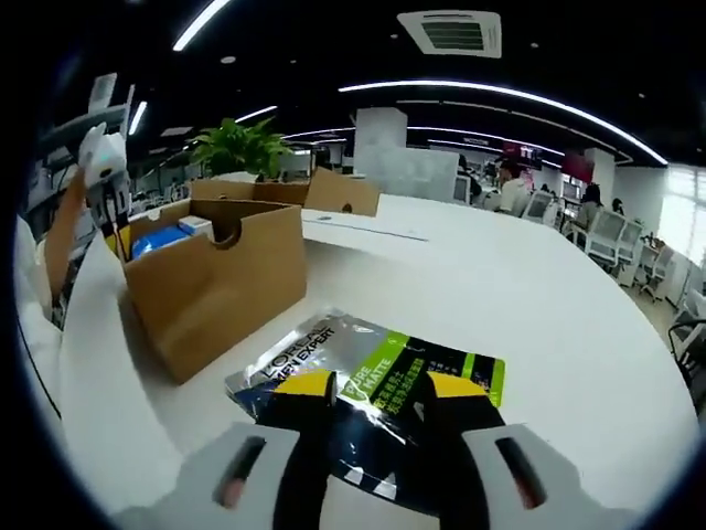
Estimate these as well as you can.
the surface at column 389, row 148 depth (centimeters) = 106.7
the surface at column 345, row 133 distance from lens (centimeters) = 452.0
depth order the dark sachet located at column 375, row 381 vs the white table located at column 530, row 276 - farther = white table
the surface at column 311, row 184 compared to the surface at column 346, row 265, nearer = surface at column 311, row 184
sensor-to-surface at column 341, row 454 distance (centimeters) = 8.5
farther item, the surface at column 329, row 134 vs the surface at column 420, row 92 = surface at column 329, row 134
